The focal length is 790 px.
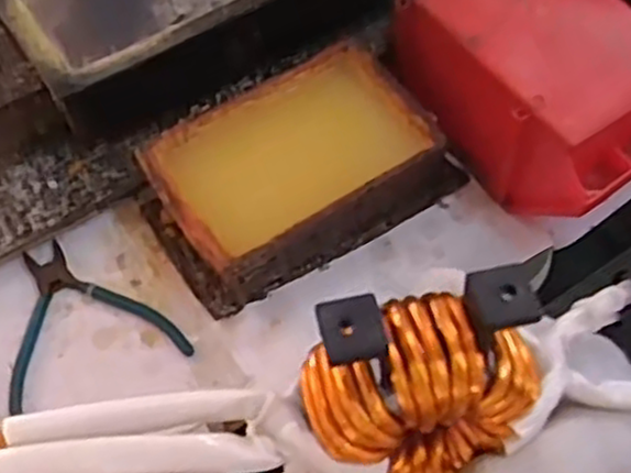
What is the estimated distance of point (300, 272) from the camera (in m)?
0.62

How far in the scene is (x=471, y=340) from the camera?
0.23 metres

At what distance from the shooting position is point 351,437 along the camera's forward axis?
235mm

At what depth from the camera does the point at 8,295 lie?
616 mm

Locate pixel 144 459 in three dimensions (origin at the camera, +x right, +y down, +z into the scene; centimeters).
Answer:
(-5.2, 6.9, 25.5)

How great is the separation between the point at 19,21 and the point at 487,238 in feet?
1.34

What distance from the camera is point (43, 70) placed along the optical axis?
616 millimetres

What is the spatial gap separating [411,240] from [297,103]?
0.457ft

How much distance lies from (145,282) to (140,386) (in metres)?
0.08

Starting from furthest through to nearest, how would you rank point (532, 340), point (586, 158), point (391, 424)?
point (586, 158) → point (532, 340) → point (391, 424)

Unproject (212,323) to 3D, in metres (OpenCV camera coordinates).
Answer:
(-0.075, 0.064, 0.600)

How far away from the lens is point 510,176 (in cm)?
59.8

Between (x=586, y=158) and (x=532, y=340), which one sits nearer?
(x=532, y=340)

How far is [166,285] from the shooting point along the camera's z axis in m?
0.62

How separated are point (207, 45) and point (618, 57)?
0.33 meters

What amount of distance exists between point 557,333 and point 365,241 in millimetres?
358

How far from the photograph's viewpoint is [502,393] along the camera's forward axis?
0.24m

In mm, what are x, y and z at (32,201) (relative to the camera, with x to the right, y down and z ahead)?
(-224, -28, 659)

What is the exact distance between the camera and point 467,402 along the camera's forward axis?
0.766ft

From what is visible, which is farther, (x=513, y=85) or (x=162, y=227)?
(x=162, y=227)

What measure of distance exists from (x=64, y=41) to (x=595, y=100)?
437 mm

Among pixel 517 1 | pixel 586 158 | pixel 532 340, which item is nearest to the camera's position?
pixel 532 340

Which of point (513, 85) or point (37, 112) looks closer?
point (513, 85)
